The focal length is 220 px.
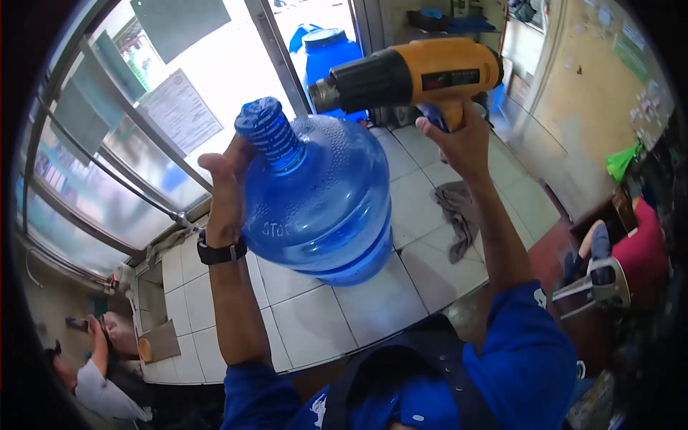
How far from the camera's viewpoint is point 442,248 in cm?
56.6

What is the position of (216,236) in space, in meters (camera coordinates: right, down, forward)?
(-0.158, 0.026, 0.216)

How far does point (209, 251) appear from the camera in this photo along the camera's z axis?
0.730 feet

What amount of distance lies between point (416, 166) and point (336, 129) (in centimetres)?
46.5

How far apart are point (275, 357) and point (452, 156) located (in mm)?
656

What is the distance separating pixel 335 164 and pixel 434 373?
0.297 metres

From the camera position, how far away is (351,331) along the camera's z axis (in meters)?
0.518

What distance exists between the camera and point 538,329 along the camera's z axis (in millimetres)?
175

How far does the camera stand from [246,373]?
0.227 m

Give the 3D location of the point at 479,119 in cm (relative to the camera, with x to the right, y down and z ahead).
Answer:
(17.5, -13.2, 25.0)

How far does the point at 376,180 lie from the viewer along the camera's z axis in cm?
28.5

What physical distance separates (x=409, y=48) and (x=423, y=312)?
552mm

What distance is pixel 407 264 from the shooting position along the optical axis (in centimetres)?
57.0

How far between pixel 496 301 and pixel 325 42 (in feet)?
2.358

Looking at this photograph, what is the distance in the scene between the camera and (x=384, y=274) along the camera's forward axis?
570 millimetres

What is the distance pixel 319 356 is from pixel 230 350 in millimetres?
330

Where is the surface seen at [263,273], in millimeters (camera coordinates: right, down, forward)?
(-283, 186, 629)

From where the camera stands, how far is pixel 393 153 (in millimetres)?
732
